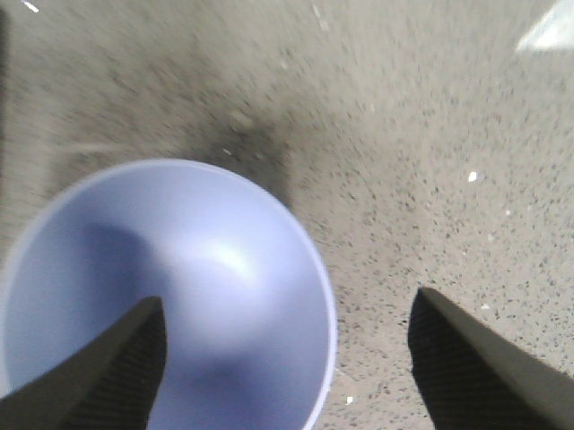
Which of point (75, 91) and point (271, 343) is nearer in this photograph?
point (271, 343)

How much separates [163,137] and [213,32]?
0.249 feet

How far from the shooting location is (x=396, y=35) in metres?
0.28

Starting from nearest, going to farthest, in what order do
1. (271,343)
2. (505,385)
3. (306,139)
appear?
(505,385) → (271,343) → (306,139)

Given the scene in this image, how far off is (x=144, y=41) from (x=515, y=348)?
0.912 feet

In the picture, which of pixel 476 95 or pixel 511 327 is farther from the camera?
pixel 476 95

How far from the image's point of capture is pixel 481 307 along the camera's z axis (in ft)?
0.84

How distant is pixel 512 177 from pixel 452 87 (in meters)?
0.07

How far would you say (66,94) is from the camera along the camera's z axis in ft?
0.93

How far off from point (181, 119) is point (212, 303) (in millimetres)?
116

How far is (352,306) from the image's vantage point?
0.26 metres

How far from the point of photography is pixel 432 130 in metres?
0.27

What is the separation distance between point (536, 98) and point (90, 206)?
265 mm

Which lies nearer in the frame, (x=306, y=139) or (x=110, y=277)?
(x=110, y=277)

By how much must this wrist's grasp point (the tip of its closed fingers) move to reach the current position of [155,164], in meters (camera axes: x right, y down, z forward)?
(-0.061, -0.050, 0.081)

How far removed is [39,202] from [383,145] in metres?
0.21

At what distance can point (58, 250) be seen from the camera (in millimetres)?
210

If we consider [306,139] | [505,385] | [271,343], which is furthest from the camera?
[306,139]

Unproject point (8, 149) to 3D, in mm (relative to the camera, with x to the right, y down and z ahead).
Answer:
(-177, -36, 278)

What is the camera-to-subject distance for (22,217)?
0.27 meters

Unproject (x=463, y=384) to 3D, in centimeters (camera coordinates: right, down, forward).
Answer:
(3.4, 3.5, 8.7)

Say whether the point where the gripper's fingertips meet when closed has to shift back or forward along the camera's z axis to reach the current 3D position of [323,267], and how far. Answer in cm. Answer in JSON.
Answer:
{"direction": "forward", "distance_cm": 7.3}

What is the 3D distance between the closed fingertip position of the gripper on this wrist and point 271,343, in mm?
130

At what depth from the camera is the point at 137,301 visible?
25.1 cm

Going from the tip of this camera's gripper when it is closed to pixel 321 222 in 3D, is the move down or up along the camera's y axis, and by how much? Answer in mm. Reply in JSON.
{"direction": "up", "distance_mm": 22}

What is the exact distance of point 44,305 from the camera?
0.21 m

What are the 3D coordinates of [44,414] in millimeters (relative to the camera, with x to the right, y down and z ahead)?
(-37, 31, 66)
